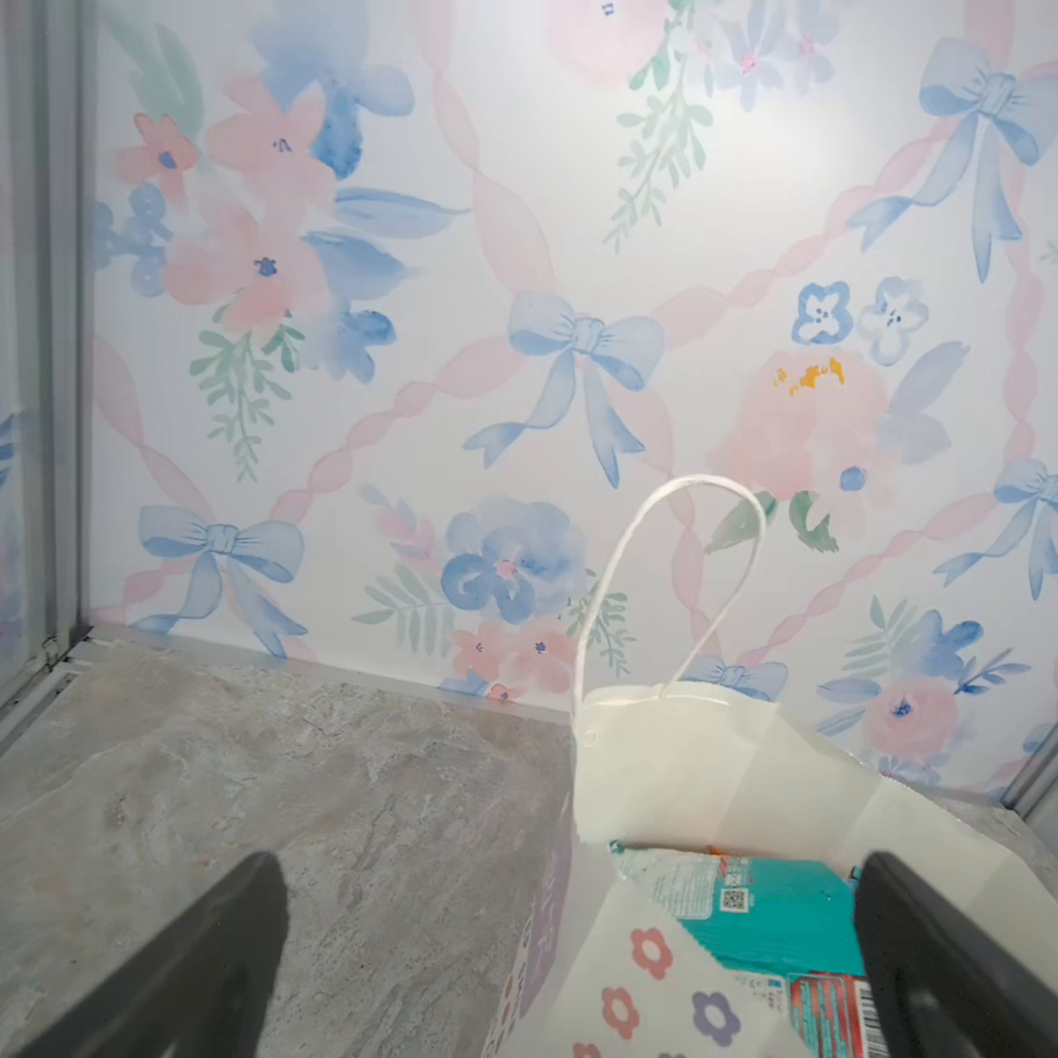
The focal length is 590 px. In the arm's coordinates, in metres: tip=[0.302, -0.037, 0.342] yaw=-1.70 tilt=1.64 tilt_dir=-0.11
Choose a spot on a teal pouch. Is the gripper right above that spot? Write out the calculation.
Teal pouch: at (753, 907)
Where the gripper would land: below the picture
Offset right in the picture ≈ 0.122 m
Offset up in the picture ≈ 0.111 m
Picture right, in the arm's axes = (cos(yaw), sin(yaw)) = (cos(-1.70), sin(-1.70)) = (-0.129, -0.992)
Picture up, in the arm's axes = (-sin(yaw), cos(yaw)) = (0.992, -0.129)
Move = offset right * picture right + offset up * picture up = 0.122 * (-0.129, -0.992) + 0.111 * (0.992, -0.129) = (0.094, -0.135) m
Target = tip + move = (0.302, -0.037) + (0.094, -0.135) = (0.396, -0.172) m
Distance to move = sqrt(0.094^2 + (-0.135)^2) = 0.165 m
Lined up (within 0.02 m)? 0.165 >= 0.02, so no
